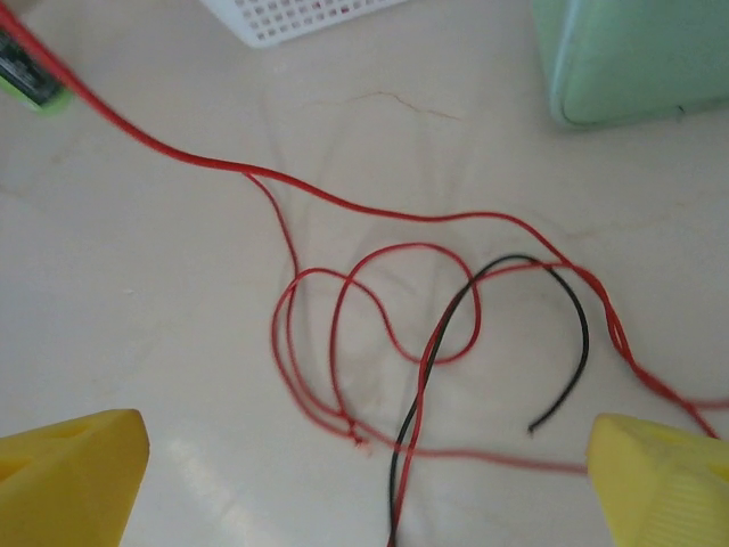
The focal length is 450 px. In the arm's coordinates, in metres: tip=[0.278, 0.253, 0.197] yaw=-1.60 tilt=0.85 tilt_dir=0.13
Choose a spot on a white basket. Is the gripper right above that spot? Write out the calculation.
White basket: pixel (262, 23)
Spot straight below the gripper: (421, 441)
Error right in the picture ≈ -0.109 m
Error up in the picture ≈ 0.308 m
Picture right, in the arm's axes = (cos(yaw), sin(yaw)) = (cos(-1.60), sin(-1.60)) = (-0.029, -1.000)
Picture up, in the arm's axes = (-sin(yaw), cos(yaw)) = (1.000, -0.029)
Move = error right × picture right + error up × picture up = -0.109 × (-0.029, -1.000) + 0.308 × (1.000, -0.029) = (0.311, 0.100) m
Target = tip + move = (0.278, 0.253) + (0.311, 0.100) = (0.589, 0.353) m
Distance to move = √(0.311² + 0.100²) = 0.327 m
Lined up (within 0.02 m)? 0.327 ≥ 0.02, so no
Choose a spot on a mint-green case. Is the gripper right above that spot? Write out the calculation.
Mint-green case: pixel (623, 62)
Spot straight below the gripper: (421, 441)
Error right in the picture ≈ 0.122 m
Error up in the picture ≈ 0.192 m
Picture right, in the arm's axes = (cos(yaw), sin(yaw)) = (cos(-1.60), sin(-1.60)) = (-0.029, -1.000)
Picture up, in the arm's axes = (-sin(yaw), cos(yaw)) = (1.000, -0.029)
Move = error right × picture right + error up × picture up = 0.122 × (-0.029, -1.000) + 0.192 × (1.000, -0.029) = (0.188, -0.128) m
Target = tip + move = (0.278, 0.253) + (0.188, -0.128) = (0.466, 0.125) m
Distance to move = √(0.188² + (-0.128)²) = 0.227 m
Lined up (within 0.02 m)? 0.227 ≥ 0.02, so no
